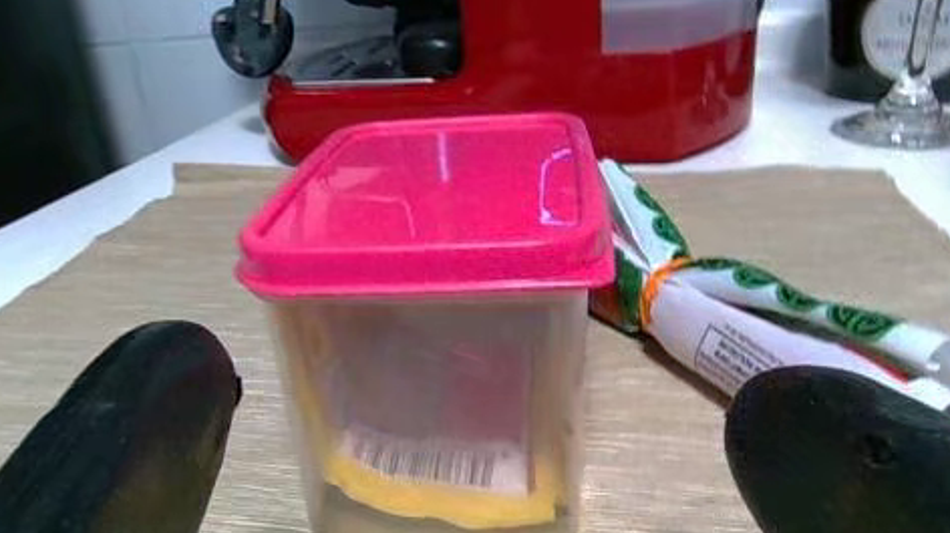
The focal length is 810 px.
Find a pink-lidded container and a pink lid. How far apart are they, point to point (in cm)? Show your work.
Pink-lidded container: at (427, 258), depth ≈ 12.8 cm
Pink lid: at (498, 212), depth ≈ 14.6 cm
Offset across the image ≈ 1.6 cm
Depth offset = 14.6 - 12.8 = 1.8 cm
Straight-line distance = sqrt(offset across the image^2 + depth offset^2) = sqrt(1.6^2 + 1.8^2) = 2.4 cm
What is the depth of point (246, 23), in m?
0.460
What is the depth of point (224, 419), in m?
0.099
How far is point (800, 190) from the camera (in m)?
0.333
